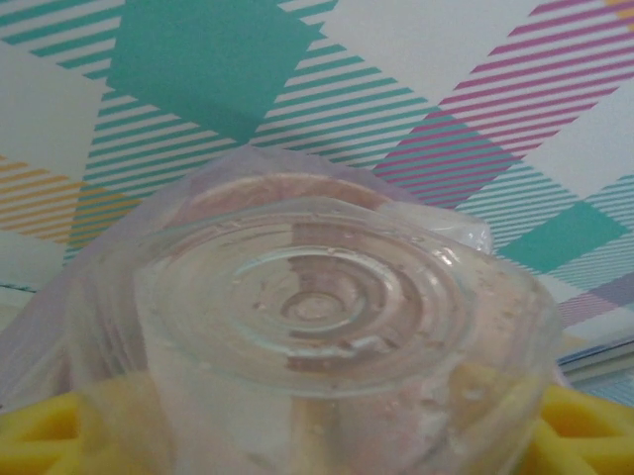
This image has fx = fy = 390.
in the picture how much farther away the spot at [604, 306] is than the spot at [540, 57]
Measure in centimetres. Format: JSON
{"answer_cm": 27.7}
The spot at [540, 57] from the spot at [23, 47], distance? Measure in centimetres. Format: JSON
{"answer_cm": 27.9}
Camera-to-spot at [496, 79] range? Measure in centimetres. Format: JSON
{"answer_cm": 22.7}
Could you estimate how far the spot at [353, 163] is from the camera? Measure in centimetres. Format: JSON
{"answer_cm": 27.6}
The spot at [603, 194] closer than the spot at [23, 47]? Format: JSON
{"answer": false}
